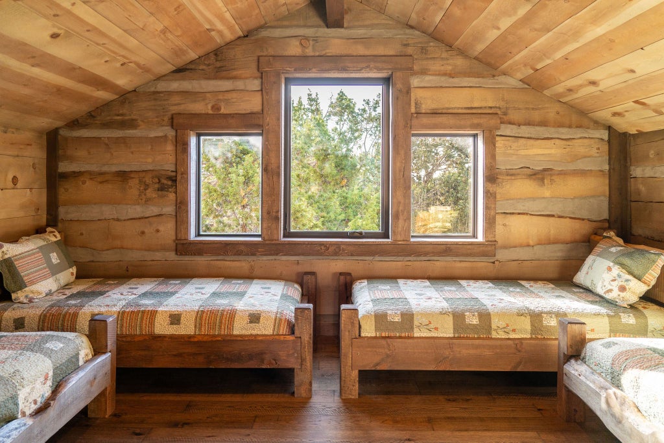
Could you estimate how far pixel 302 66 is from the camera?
327 centimetres

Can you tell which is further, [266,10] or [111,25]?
[266,10]

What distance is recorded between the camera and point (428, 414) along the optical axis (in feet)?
7.43

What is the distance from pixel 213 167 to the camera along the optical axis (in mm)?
3471

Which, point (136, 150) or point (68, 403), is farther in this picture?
point (136, 150)

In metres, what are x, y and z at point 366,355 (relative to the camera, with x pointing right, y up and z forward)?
(0.18, -0.70, 2.40)

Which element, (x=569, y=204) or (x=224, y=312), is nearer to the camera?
(x=224, y=312)

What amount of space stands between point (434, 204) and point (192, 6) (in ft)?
6.83

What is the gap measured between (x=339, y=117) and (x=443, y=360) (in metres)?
1.90

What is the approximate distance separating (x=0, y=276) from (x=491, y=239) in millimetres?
3179

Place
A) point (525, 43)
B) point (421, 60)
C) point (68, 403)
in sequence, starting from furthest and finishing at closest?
point (421, 60), point (525, 43), point (68, 403)

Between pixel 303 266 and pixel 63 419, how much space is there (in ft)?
5.91

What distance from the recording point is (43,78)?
2578 millimetres

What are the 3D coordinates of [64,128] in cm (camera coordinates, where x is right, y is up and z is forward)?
(-194, 68, 331)

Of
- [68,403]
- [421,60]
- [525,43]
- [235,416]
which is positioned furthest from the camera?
[421,60]

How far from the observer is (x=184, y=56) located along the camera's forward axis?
10.4ft

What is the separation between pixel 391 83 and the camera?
328 centimetres

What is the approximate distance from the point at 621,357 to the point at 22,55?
3090 mm

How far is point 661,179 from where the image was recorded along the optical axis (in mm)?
2902

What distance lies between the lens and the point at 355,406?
2340mm

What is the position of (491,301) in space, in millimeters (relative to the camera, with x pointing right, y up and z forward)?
(920, -459, 2635)

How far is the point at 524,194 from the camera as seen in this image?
3297 mm

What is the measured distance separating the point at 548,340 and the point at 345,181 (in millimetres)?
1727
